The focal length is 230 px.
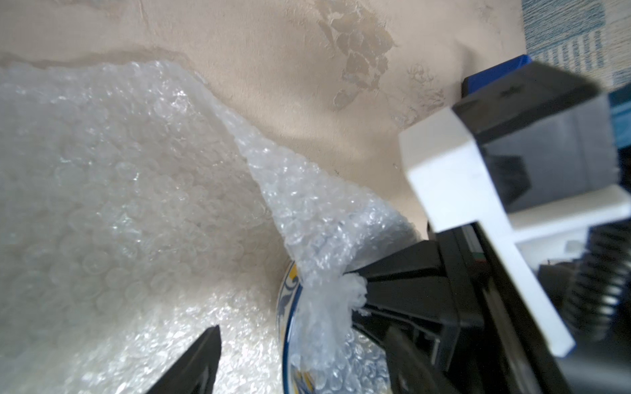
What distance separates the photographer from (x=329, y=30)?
184mm

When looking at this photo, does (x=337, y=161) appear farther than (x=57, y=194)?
Yes

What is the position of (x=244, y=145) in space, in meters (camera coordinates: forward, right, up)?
(0.144, -0.046, 0.031)

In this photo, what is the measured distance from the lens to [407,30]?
238mm

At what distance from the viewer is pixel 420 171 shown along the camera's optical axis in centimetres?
7.0

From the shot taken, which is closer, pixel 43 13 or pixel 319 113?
pixel 43 13

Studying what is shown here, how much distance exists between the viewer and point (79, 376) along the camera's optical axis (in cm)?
10.5

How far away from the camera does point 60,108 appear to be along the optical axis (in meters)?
0.10

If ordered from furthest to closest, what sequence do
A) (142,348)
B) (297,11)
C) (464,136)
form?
(297,11) > (142,348) > (464,136)

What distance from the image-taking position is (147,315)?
0.12m

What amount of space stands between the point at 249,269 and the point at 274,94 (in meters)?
0.11

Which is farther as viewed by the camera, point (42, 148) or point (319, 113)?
point (319, 113)

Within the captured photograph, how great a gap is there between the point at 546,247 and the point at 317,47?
17.8cm

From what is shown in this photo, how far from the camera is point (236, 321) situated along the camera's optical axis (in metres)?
0.14

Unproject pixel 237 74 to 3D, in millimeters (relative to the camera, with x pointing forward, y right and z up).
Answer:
(143, -51, 74)

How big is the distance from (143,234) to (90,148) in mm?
46

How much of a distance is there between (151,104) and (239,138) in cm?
4.8

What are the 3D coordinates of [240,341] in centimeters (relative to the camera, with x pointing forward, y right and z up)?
(14.4, -4.8, -8.7)

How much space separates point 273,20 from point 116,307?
0.625 ft

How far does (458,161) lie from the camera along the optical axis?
66mm

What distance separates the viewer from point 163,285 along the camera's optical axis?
12.3 cm

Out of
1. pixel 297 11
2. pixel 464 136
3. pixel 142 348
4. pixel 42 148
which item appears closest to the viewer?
pixel 464 136

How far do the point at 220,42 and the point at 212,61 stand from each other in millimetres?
14
